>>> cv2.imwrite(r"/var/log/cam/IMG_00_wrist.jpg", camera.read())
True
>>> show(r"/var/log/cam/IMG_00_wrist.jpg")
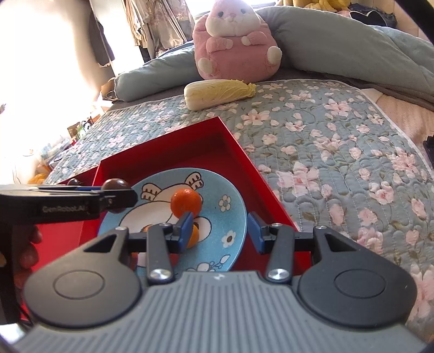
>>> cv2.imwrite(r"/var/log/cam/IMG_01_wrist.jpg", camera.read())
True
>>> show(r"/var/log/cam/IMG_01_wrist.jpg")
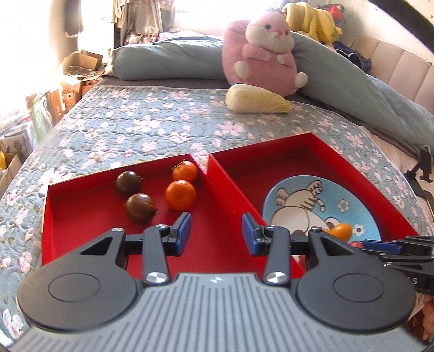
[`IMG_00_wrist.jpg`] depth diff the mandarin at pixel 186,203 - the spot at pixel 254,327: 7.2 in
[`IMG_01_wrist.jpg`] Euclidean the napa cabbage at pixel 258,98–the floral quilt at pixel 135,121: 12.9 in
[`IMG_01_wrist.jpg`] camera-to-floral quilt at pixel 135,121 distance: 17.5 in
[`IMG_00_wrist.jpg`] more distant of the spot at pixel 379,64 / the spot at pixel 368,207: The spot at pixel 379,64
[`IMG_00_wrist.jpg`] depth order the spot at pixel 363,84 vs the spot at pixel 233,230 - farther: The spot at pixel 363,84
